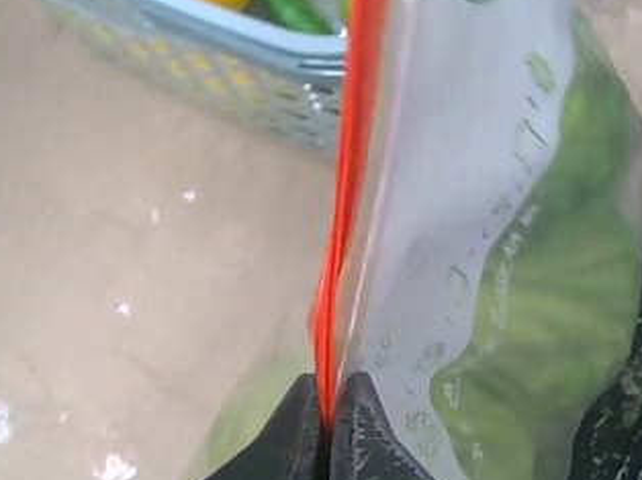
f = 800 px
Input: closer one? pixel (x=434, y=162) / pixel (x=350, y=129)
Output: Pixel (x=350, y=129)
Input: Nearer to camera: pixel (x=29, y=137), or pixel (x=403, y=15)?
Output: Pixel (x=403, y=15)
Input: distance camera pixel (x=307, y=45)
Output: 0.269 m
Input: Not the pixel distance, the real one: how far is pixel (x=434, y=162) from pixel (x=350, y=129)?
Output: 0.029 m
Input: How far is pixel (x=74, y=317) from where the picture was taken?
Output: 0.440 m
Input: Pixel (x=262, y=233) closer than 0.8 m to the lens?
Output: Yep
